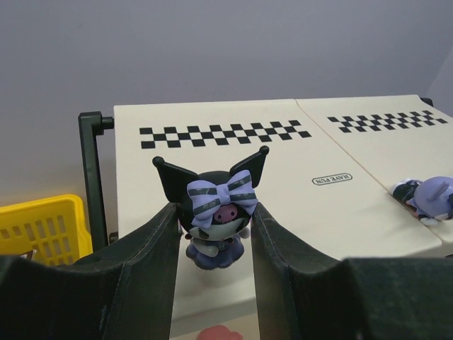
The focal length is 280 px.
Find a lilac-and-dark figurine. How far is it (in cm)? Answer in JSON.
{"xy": [216, 202], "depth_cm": 12.0}
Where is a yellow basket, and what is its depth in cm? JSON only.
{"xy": [47, 226], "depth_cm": 46.0}
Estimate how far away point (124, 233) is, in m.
0.182
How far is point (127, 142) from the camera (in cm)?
26.2
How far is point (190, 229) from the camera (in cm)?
10.3
